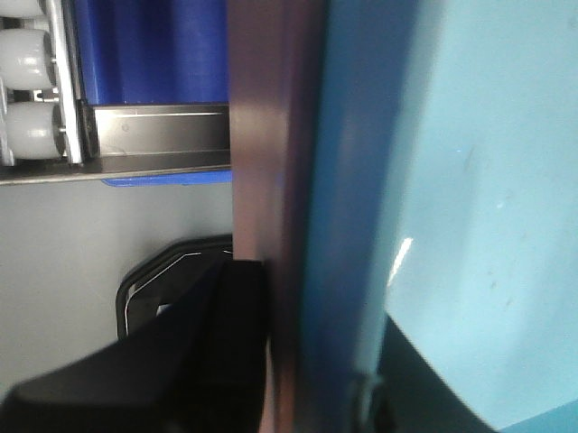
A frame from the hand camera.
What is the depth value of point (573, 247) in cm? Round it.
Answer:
I'd say 21 cm.
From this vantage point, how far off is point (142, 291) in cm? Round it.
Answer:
Estimated at 88 cm.
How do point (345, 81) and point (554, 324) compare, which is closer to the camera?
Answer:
I'd say point (345, 81).
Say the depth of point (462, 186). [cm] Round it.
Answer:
Its depth is about 18 cm.
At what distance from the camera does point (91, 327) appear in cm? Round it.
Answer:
It's about 96 cm away.
